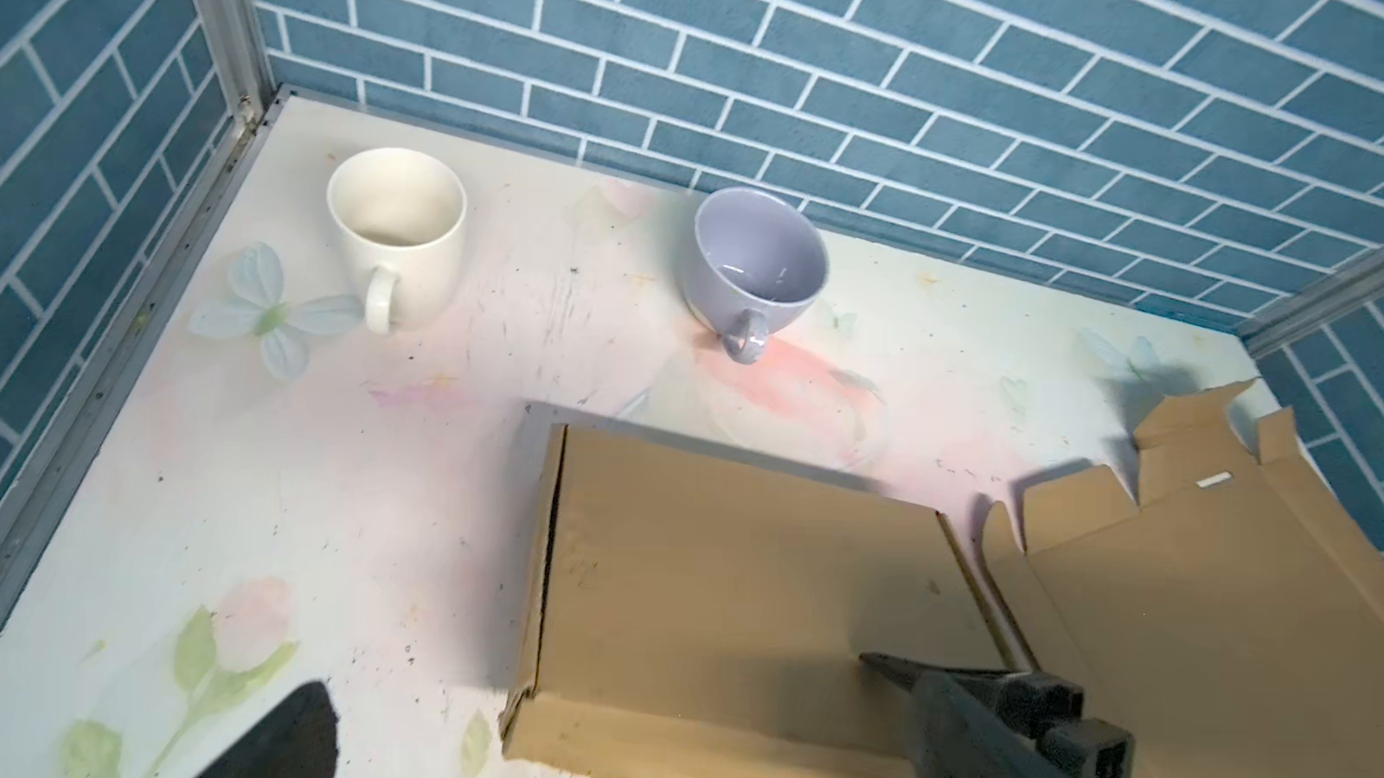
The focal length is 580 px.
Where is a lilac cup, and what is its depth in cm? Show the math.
Location: (757, 259)
Edge pixels: (695, 316), (796, 211)
Span in the image = sqrt((796 - 695)^2 + (316 - 211)^2) = 146 px
Real span ≈ 13.0 cm
Depth = focal length * real span / span in the image = 580 * 13.0 / 146 = 51.6 cm
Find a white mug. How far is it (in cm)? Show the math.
Location: (394, 191)
Edge pixels: (344, 254), (465, 215)
Span in the image = sqrt((465 - 344)^2 + (254 - 215)^2) = 127 px
Real span ≈ 8.1 cm
Depth = focal length * real span / span in the image = 580 * 8.1 / 127 = 37.0 cm
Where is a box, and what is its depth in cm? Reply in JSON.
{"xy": [1230, 619], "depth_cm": 50.3}
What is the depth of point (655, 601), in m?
0.305
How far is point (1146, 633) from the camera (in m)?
0.472
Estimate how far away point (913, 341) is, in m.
0.574
